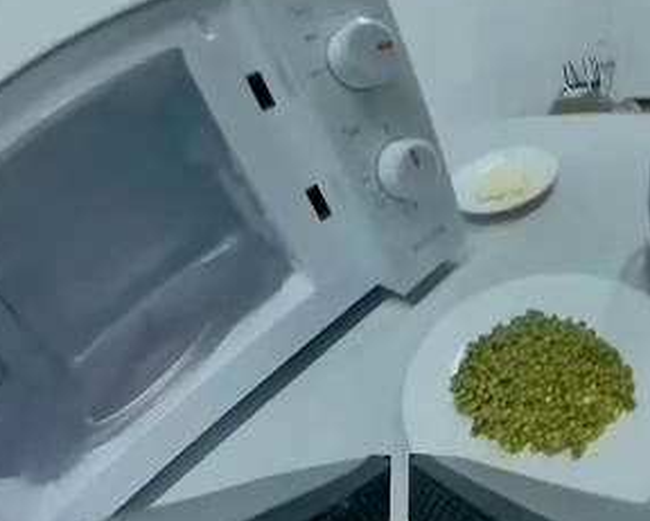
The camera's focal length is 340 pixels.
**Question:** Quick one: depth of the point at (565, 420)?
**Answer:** 4.6 inches

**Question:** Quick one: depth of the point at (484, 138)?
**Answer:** 20.4 inches

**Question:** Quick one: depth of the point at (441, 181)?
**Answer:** 9.3 inches

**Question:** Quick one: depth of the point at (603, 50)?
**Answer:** 80.0 inches

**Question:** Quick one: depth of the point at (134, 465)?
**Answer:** 8.2 inches

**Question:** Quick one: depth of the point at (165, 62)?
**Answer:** 7.4 inches

